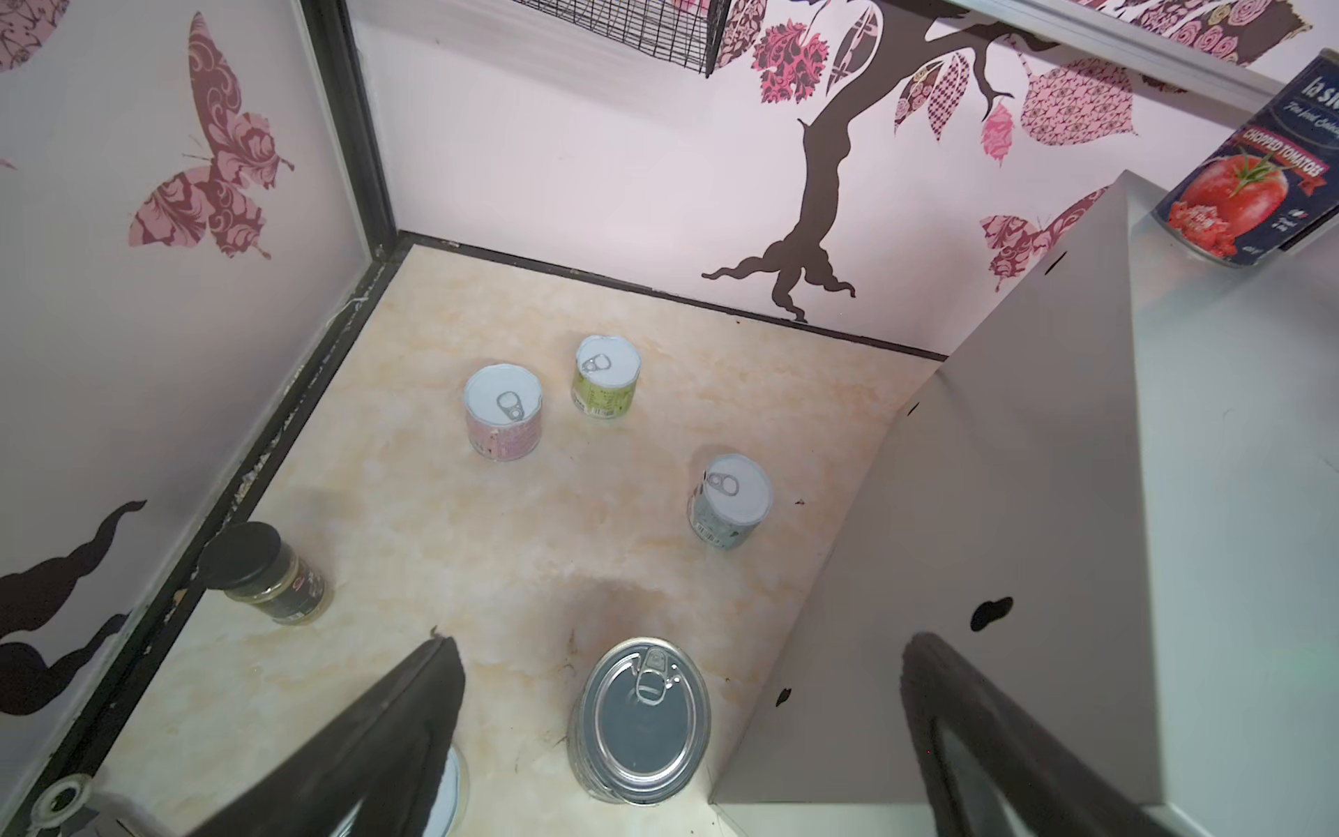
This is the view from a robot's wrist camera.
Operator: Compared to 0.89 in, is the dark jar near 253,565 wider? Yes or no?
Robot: yes
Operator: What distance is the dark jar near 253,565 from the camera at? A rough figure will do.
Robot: Depth: 0.30 m.
